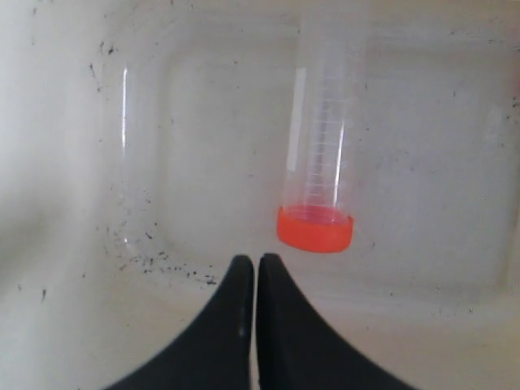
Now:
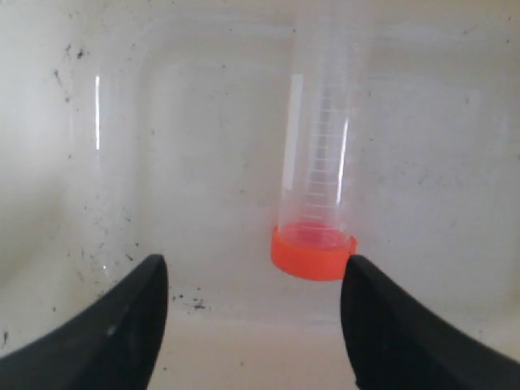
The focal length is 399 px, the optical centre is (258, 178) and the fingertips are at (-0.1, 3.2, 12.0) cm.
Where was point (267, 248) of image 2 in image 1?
[273, 225]
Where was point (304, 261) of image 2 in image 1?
[304, 232]
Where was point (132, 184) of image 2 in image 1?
[153, 168]
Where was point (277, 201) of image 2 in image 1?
[282, 183]
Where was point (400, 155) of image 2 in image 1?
[394, 143]
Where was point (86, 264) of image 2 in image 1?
[110, 240]
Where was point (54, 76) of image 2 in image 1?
[89, 69]
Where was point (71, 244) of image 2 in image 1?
[98, 222]
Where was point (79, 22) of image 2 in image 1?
[111, 22]
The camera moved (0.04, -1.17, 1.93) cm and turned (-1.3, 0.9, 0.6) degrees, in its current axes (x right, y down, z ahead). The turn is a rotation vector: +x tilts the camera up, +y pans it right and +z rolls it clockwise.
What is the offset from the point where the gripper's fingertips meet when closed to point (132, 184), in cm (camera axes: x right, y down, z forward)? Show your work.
Same point in image 1: (153, 168)
Lens distortion: small
With the camera's turn undone = (153, 168) rotated by (1.3, -0.9, -0.6) degrees = (146, 160)
Parallax in y = 160 - 184 = -24 px
Pixels from centre = 160 - 178 = -18 px
Depth = (focal length * move down - pixels from centre * move ahead) / parallax = (399 * (-1.17) - (-18) * 1.93) / (-24) = (-466.83 - (-34.74)) / (-24) = -432.09 / (-24) = 18.0 cm
Right of the camera = (x - centre x) * depth / focal length = (132 - 258) * 18.0 / 399 = -5.7 cm
Down from the camera = (y - centre y) * depth / focal length = (184 - 178) * 18.0 / 399 = 0.3 cm
From the fingertips = (right, down, depth) - fingertips = (-5.7, 0.3, 18.0) - (-0.1, 3.2, 12.0) = (-5.6, -2.9, 6.0) cm
If I closed now, would that point be between the fingertips? no
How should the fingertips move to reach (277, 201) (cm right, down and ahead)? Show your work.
Same point in image 1: (282, 183)
Lens distortion: small
With the camera's turn undone = (282, 183) rotated by (1.3, -0.9, -0.6) degrees = (276, 174)
Parallax in y = 174 - 201 = -27 px
Pixels from centre = 174 - 178 = -4 px
Depth = (focal length * move down - pixels from centre * move ahead) / parallax = (399 * (-1.17) - (-4) * 1.93) / (-27) = (-466.83 - (-7.72)) / (-27) = -459.11 / (-27) = 17.0 cm
Right of the camera = (x - centre x) * depth / focal length = (277 - 258) * 17.0 / 399 = 0.8 cm
Down from the camera = (y - centre y) * depth / focal length = (201 - 178) * 17.0 / 399 = 1.0 cm
From the fingertips = (right, down, depth) - fingertips = (0.8, 1.0, 17.0) - (-0.1, 3.2, 12.0) = (0.9, -2.2, 5.0) cm
If I closed now, would that point be between the fingertips? no
